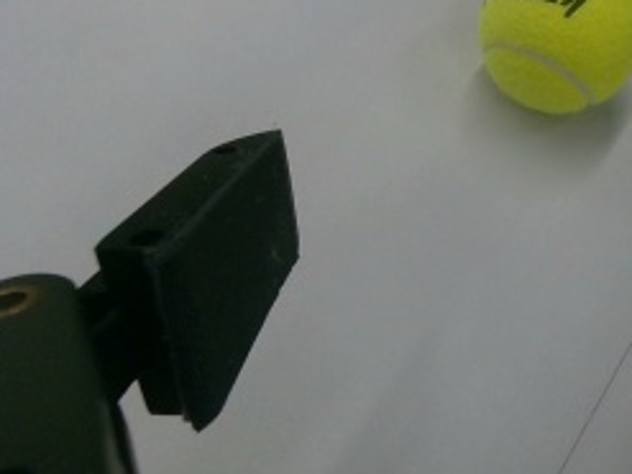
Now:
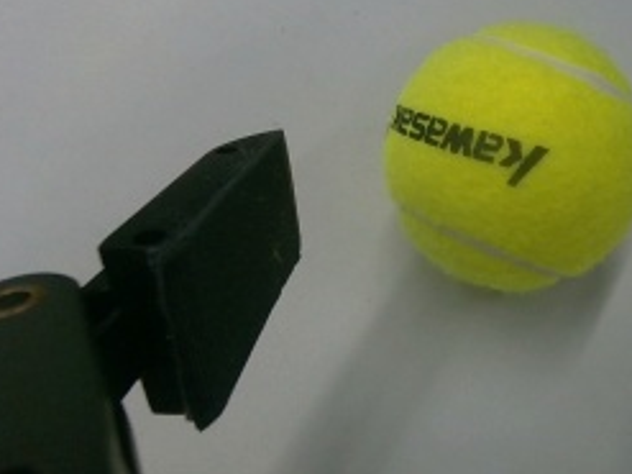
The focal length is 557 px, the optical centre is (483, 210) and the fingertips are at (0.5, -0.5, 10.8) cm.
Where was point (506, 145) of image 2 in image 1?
out of view
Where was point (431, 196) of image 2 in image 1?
[516, 27]
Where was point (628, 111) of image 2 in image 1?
out of view
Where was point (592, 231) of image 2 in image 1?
[611, 54]
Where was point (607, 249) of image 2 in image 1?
[621, 81]
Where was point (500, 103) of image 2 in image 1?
out of view
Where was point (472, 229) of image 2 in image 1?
[540, 46]
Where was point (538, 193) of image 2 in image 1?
[581, 23]
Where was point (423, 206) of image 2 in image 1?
[510, 35]
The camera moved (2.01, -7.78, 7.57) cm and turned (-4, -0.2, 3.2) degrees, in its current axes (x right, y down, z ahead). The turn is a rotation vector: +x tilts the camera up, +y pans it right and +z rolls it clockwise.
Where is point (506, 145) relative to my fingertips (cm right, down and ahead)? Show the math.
Same point in image 1: out of view, so can't triangulate
Depth ≈ 11.3 cm
Right of the camera = (x − centre x) × depth ÷ focal length = (506 − 483) × 11.3 ÷ 557 = 0.5 cm
Down from the camera = (y − centre y) × depth ÷ focal length = (145 − 210) × 11.3 ÷ 557 = -1.3 cm
From the fingertips = (right, down, depth) − fingertips = (0.5, -1.3, 11.3) − (0.5, -0.5, 10.8) = (0.0, -0.8, 0.5) cm
Would closing now pinch that exact spot? maybe
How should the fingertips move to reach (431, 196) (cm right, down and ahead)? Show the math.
Same point in image 1: (516, 27)
Lens distortion: small
With the camera's turn undone = (516, 27) rotated by (4, 0.2, -3.2) degrees = (507, -19)
Parallax in y = -19 − 196 = -215 px
Pixels from centre = -19 − 210 = -229 px
Depth = (focal length × move down − pixels from centre × move ahead) ÷ parallax = (557 × (-7.78) − (-229) × 7.57) ÷ (-215) = (-4333.46 − (-1733.53)) ÷ (-215) = -2599.93 ÷ (-215) = 12.1 cm
Right of the camera = (x − centre x) × depth ÷ focal length = (431 − 483) × 12.1 ÷ 557 = -1.1 cm
Down from the camera = (y − centre y) × depth ÷ focal length = (196 − 210) × 12.1 ÷ 557 = -0.3 cm
From the fingertips = (right, down, depth) − fingertips = (-1.1, -0.3, 12.1) − (0.5, -0.5, 10.8) = (-1.6, 0.2, 1.3) cm
Would closing now pinch that exact spot? maybe
